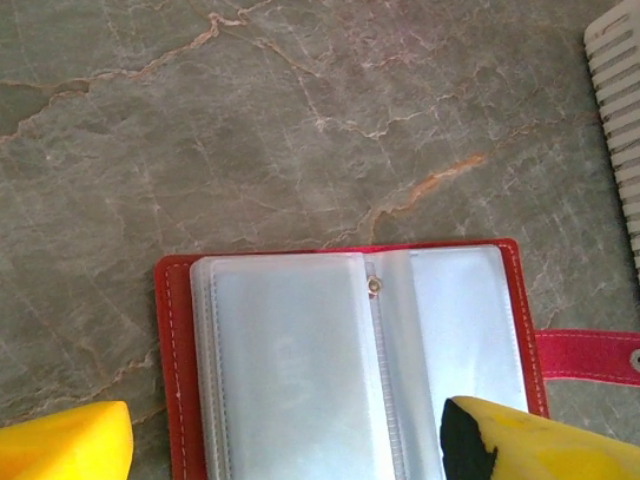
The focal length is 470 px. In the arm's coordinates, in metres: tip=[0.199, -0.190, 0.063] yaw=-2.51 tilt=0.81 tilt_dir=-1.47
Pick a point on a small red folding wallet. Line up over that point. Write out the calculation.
Small red folding wallet: pixel (312, 365)
Spot straight below the gripper: (216, 405)
Error right in the picture ≈ 0.031 m
Error up in the picture ≈ 0.011 m
Picture right, in the arm's axes = (cos(yaw), sin(yaw)) = (cos(-2.51), sin(-2.51)) = (-0.807, -0.590)
Picture up, in the arm's axes = (-sin(yaw), cos(yaw)) = (0.590, -0.807)
Move = error right × picture right + error up × picture up = 0.031 × (-0.807, -0.590) + 0.011 × (0.590, -0.807) = (-0.019, -0.027) m
New position = tip + move = (0.199, -0.190) + (-0.019, -0.027) = (0.180, -0.217) m
Length of the move = √((-0.019)² + (-0.027)²) = 0.033 m
Already lined up (within 0.02 m)? 0.033 ≥ 0.02, so no
